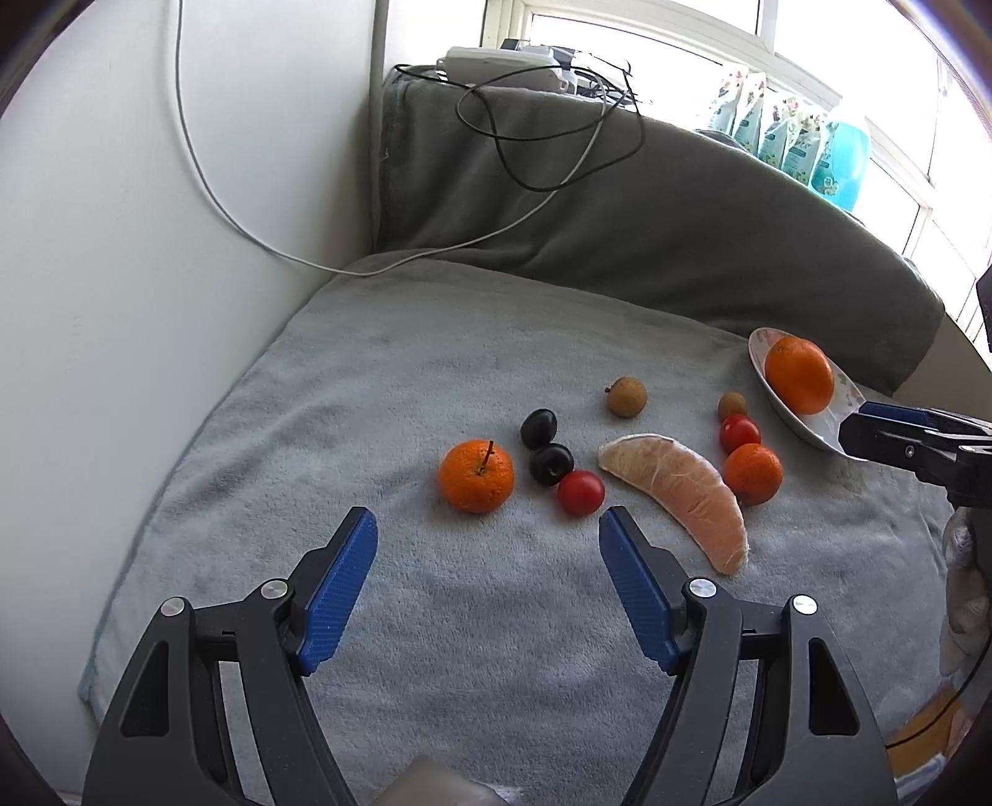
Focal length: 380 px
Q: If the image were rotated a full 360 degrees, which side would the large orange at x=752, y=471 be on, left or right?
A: Right
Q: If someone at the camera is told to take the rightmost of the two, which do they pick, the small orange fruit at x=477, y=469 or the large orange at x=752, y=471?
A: The large orange
